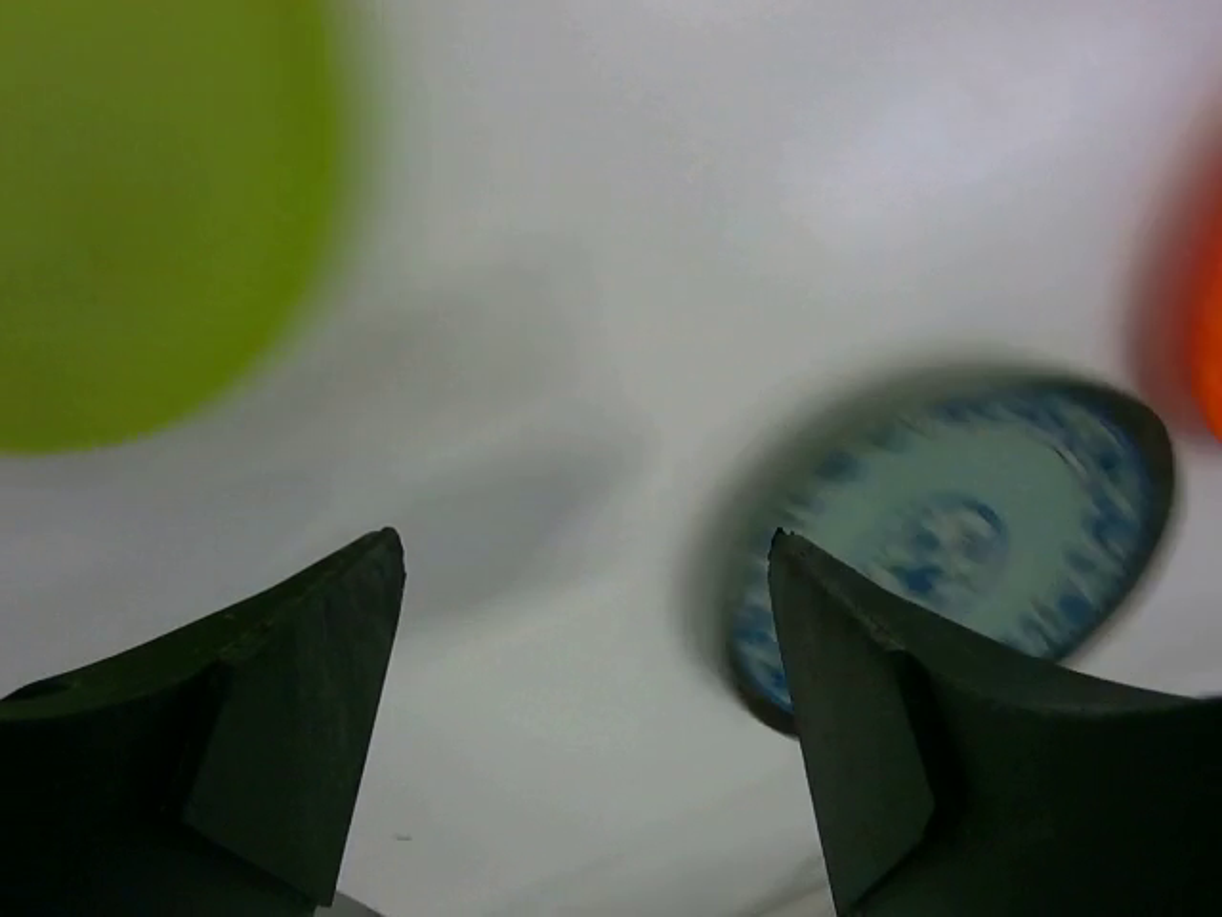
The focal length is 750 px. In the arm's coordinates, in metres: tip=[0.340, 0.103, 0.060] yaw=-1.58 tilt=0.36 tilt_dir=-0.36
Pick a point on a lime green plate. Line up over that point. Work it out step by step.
Lime green plate: at (134, 211)
Where the gripper would land: (564, 431)
Error right in the picture: about -0.082 m
Error up in the picture: about 0.061 m
Picture right, in the arm's axes = (cos(yaw), sin(yaw)) = (cos(-1.58), sin(-1.58)) = (-0.009, -1.000)
Picture up, in the arm's axes = (-sin(yaw), cos(yaw)) = (1.000, -0.009)
Move = error right * picture right + error up * picture up = -0.082 * (-0.009, -1.000) + 0.061 * (1.000, -0.009) = (0.062, 0.081) m
Goal = tip + move = (0.340, 0.103) + (0.062, 0.081) = (0.402, 0.184) m
Length of the move = sqrt(0.062^2 + 0.081^2) = 0.102 m
Lined up before moving (within 0.02 m)? 0.102 >= 0.02, so no
